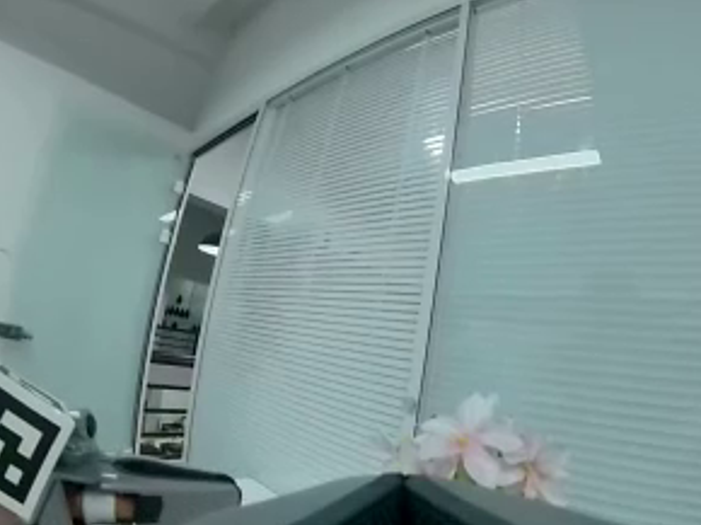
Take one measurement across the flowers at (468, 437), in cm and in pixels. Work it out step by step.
True span ≈ 10.6 cm
Edges: (420, 428), (558, 456)
Apparent span = √((558 − 420)² + (456 − 428)²) = 141 px
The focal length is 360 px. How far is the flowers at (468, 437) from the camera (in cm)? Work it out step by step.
Distance = focal length × true span / apparent span = 360 × 10.6 / 141 = 27.1 cm
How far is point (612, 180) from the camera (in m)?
0.64
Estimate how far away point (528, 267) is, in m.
0.71
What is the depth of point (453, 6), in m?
1.00
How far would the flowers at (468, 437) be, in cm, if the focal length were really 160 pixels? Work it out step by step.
Distance = focal length × true span / apparent span = 160 × 10.6 / 141 = 12.0 cm
